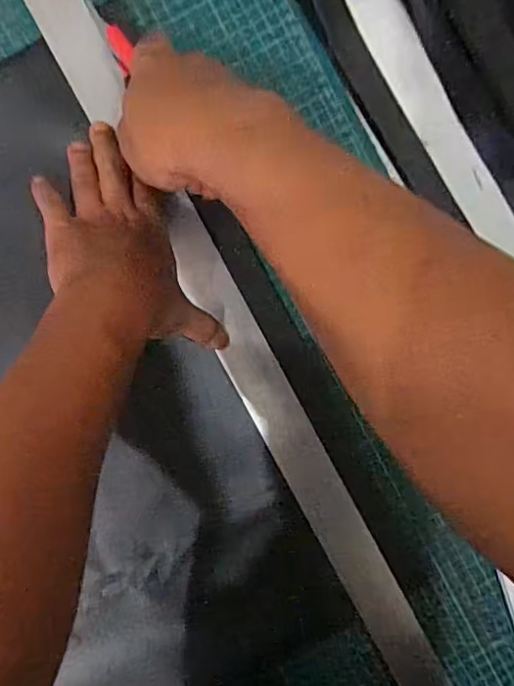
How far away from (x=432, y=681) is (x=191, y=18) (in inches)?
21.63

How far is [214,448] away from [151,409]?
0.059 meters

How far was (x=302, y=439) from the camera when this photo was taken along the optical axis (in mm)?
441

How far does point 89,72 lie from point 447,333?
340mm

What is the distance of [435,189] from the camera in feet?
1.484

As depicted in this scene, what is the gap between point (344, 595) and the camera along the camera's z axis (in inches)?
17.67

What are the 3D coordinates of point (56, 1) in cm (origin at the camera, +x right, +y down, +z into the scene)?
(-14.8, -24.3, 40.5)

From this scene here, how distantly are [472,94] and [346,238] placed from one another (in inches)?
11.63

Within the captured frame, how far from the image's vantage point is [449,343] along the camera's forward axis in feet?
0.668

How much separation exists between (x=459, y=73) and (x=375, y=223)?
0.295 m

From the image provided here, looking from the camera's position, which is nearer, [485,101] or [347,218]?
[347,218]

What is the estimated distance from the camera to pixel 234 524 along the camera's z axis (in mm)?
440

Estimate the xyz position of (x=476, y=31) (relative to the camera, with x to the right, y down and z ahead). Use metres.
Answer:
(0.156, -0.225, 0.449)

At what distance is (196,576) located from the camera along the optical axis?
0.435 metres

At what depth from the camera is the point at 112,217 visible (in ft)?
1.179

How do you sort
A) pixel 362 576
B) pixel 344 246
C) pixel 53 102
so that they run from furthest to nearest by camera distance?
pixel 362 576 > pixel 53 102 > pixel 344 246

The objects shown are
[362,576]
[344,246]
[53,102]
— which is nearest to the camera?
[344,246]

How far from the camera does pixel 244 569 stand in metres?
0.442

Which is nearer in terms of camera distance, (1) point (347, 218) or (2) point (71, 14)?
(1) point (347, 218)

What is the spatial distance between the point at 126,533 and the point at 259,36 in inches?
15.43

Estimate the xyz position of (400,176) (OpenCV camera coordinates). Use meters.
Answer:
(0.105, -0.124, 0.455)

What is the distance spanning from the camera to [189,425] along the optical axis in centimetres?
43.5
